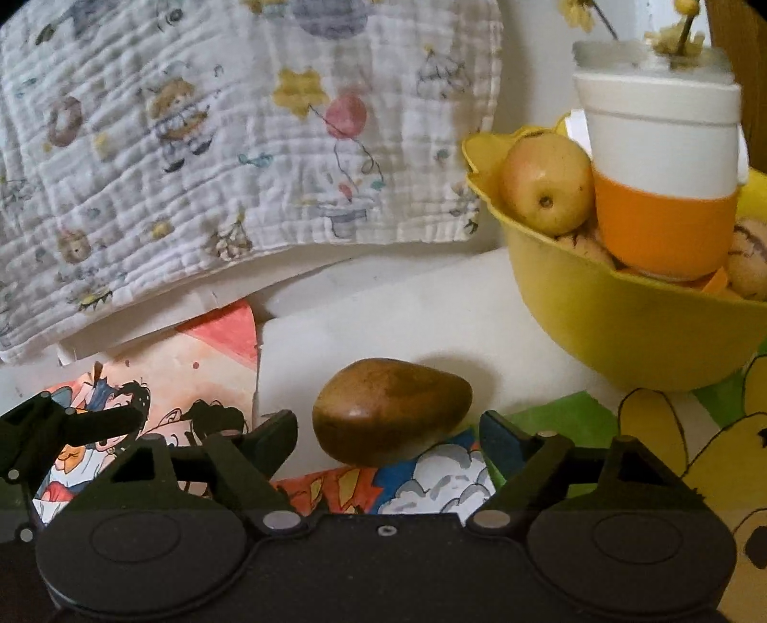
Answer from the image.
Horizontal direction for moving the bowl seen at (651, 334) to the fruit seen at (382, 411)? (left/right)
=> Left.
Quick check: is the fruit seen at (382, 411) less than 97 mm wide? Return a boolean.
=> True
